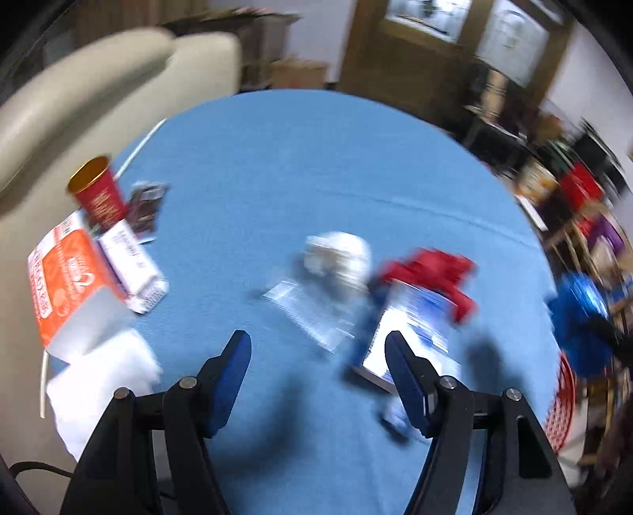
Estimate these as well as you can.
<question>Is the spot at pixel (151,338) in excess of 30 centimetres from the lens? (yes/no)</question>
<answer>no</answer>
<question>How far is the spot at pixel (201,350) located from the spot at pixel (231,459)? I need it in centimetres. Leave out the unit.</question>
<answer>9.7</answer>
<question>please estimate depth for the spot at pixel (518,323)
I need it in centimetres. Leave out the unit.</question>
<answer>23.9</answer>
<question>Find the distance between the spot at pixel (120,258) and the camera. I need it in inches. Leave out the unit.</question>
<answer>7.7</answer>
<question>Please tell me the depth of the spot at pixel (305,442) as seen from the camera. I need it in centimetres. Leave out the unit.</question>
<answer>15.9</answer>
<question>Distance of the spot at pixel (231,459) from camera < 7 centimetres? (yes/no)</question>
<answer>no</answer>
